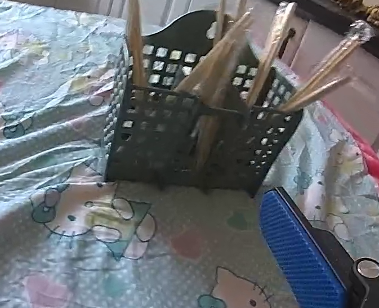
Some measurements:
Query: In this picture, how far from the camera is the dark green lattice caddy at pixel 192,127? Answer in millimeters.
Result: 305
Query: At what distance from the camera does the desk at pixel 14,136 appear? Answer in millimeters.
Result: 316
Query: So how far away from us is point 232,171 in this picture? Answer in millimeters.
Result: 356
